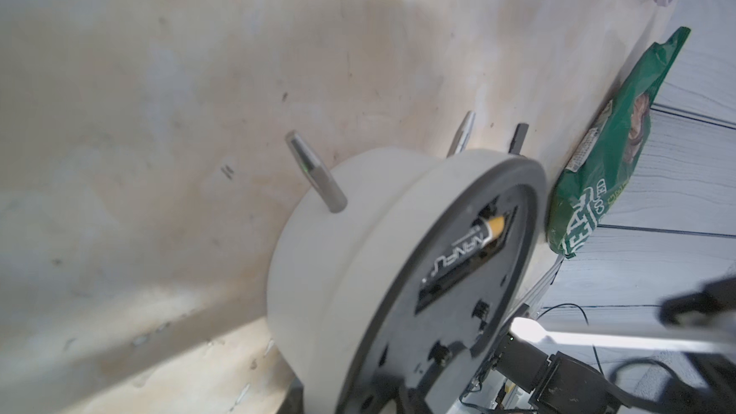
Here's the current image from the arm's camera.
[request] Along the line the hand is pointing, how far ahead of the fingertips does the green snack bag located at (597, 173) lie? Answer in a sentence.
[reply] Along the gripper's pointing direction, the green snack bag located at (597, 173) lies ahead of the fingertips by 24.6 centimetres.
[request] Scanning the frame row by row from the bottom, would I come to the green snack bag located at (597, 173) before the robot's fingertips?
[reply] No.
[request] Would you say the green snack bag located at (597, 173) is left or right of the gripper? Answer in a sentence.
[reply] In the photo, the green snack bag located at (597, 173) is found to the right of the gripper.
